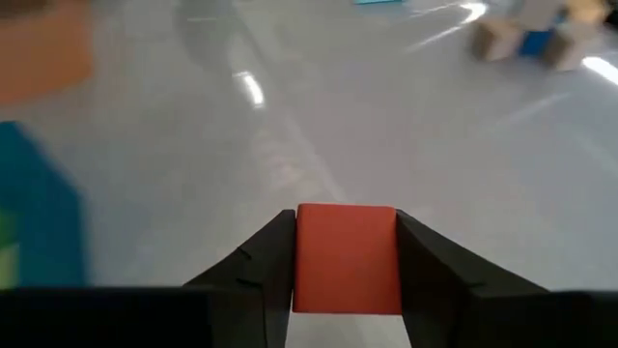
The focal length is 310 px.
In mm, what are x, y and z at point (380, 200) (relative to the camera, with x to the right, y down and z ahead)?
(54, 21, 230)

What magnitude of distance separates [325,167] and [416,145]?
7.8 cm

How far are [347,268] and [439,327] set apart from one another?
0.027 meters

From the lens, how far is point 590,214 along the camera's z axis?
0.707 ft

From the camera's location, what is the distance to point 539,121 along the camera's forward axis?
0.265 metres

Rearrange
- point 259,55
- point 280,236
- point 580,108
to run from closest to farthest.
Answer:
point 280,236 < point 580,108 < point 259,55

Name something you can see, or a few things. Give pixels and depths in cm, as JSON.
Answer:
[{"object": "small red block", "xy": [345, 256], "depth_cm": 8.9}]

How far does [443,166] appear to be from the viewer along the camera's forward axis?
244 millimetres

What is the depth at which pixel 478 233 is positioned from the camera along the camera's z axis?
8.35 inches

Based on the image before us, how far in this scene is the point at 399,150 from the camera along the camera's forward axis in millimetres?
255

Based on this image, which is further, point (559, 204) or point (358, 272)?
point (559, 204)

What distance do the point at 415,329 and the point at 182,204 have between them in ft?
0.659

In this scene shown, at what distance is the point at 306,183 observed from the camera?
24.3 centimetres

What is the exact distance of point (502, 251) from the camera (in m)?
0.204

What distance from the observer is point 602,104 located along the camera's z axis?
0.271 metres

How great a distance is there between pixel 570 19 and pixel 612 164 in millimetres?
150

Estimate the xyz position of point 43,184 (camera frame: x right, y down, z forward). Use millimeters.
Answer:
(-170, 8, 199)

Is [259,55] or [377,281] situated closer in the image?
[377,281]
